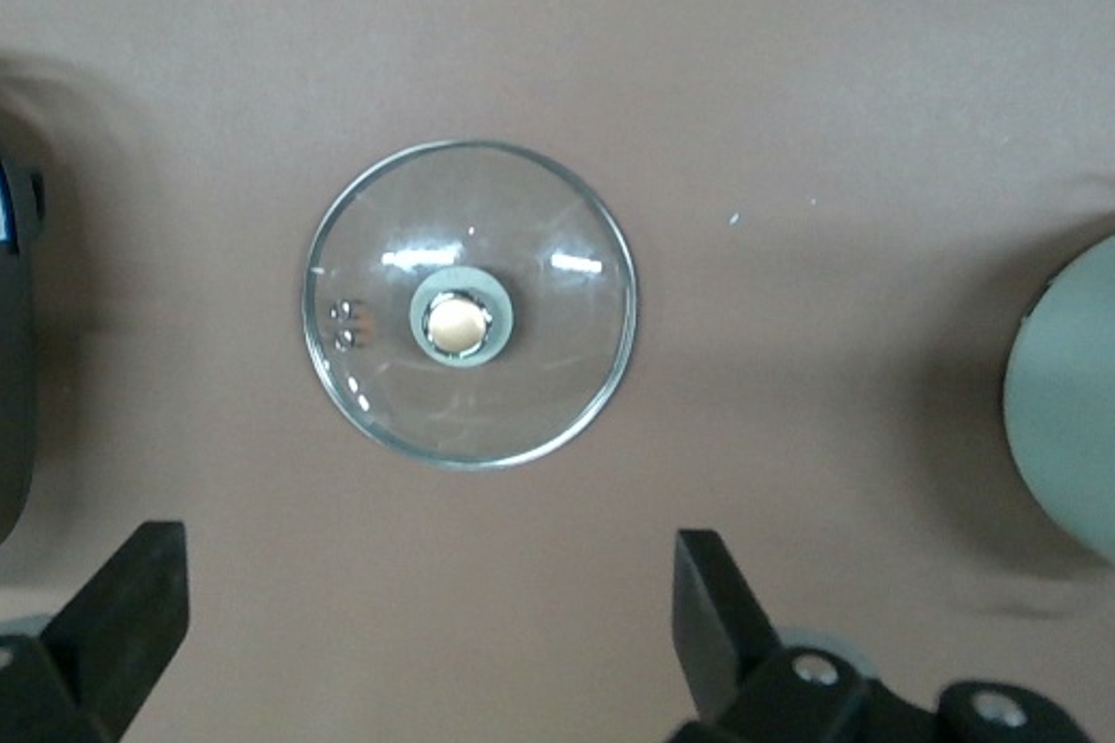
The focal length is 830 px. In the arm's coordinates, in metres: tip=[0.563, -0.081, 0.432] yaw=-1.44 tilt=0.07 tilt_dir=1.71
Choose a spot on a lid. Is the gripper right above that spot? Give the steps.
Lid: at (469, 294)
Going straight down, the gripper lands at: (511, 292)
Gap right in the picture ~ -0.026 m
Gap up in the picture ~ 0.003 m
Picture right, in the arm's axes = (cos(yaw), sin(yaw)) = (cos(-1.44), sin(-1.44)) = (0.130, -0.991)
Picture up, in the arm's axes = (-sin(yaw), cos(yaw)) = (0.991, 0.130)
Move = gap right * picture right + gap up * picture up = -0.026 * (0.130, -0.991) + 0.003 * (0.991, 0.130) = (0.000, 0.026) m
New position = tip + move = (0.563, -0.081) + (0.000, 0.026) = (0.563, -0.055) m
Distance to move = sqrt(0.000**2 + 0.026**2) = 0.026 m
Lined up (within 0.02 m)? 0.026 >= 0.02, so no
